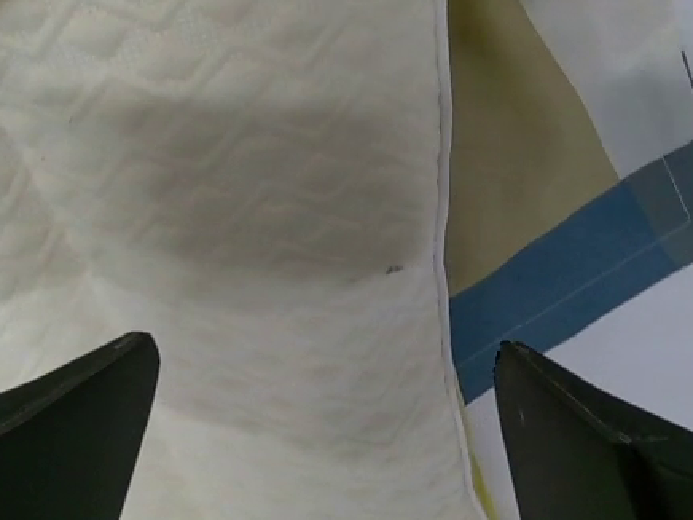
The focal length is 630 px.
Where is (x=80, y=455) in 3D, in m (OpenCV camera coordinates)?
(-0.046, 0.034, 0.108)

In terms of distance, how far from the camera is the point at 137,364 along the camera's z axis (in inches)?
5.34

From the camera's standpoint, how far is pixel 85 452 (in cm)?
10.9

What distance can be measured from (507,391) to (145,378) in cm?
8.2

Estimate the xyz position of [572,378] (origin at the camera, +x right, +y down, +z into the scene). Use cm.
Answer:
(4.0, 2.1, 10.9)

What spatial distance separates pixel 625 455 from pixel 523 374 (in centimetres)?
4.7

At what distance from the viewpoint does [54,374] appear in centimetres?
11.2

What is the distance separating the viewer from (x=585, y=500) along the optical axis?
92 millimetres

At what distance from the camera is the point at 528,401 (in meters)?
0.122

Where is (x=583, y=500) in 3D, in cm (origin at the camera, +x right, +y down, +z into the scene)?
(3.6, 3.6, 9.2)

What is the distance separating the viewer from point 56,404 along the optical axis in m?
0.099

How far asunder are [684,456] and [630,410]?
0.057 ft

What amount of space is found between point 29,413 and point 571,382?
90 mm

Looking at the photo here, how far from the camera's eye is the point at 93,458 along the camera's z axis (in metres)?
0.113

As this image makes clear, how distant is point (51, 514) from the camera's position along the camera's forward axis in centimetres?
9.7

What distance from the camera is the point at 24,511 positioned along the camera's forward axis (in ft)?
0.292
